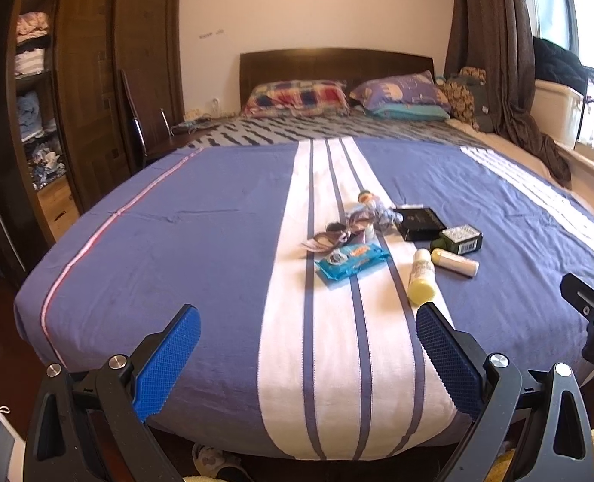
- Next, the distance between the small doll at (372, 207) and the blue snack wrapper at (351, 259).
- 11.6 centimetres.
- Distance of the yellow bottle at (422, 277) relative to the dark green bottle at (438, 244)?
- 10.3 centimetres.
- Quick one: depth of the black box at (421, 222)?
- 37.7 centimetres.
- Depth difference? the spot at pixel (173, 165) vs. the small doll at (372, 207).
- 38.4 centimetres.
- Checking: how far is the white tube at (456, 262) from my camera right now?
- 29.5 centimetres.
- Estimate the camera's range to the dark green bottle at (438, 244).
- 33.2 centimetres.
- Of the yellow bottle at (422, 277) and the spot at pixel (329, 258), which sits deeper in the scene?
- The spot at pixel (329, 258).
